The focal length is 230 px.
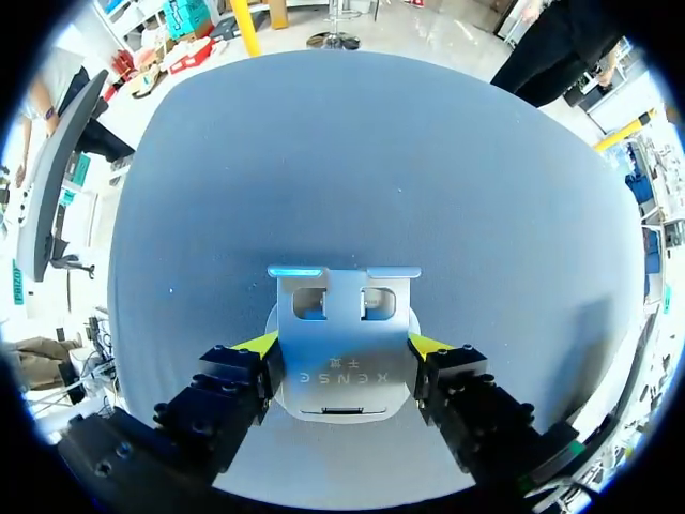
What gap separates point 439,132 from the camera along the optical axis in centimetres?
15.7

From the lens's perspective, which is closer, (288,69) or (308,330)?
(308,330)

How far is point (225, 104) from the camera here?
0.154 meters

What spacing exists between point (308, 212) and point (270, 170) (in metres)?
0.043

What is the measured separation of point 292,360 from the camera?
94mm

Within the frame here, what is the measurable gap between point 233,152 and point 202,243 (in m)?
0.073

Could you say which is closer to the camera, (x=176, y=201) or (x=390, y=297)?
(x=390, y=297)

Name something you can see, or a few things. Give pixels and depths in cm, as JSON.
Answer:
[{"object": "metal phone stand", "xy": [343, 375], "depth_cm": 9.3}, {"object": "table", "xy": [353, 161], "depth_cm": 15.0}]

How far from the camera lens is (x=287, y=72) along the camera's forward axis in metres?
0.160

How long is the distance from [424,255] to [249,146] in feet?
0.495

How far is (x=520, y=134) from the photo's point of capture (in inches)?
6.47

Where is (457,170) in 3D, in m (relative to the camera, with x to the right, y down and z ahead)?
(0.088, -0.063, 0.153)

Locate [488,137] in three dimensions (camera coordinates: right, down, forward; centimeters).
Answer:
(13.4, -10.6, 16.0)

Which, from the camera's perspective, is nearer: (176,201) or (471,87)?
(176,201)

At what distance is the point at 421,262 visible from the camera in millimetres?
144

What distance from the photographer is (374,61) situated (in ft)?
0.541

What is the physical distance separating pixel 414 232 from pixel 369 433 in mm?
153

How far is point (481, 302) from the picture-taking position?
14.3 cm
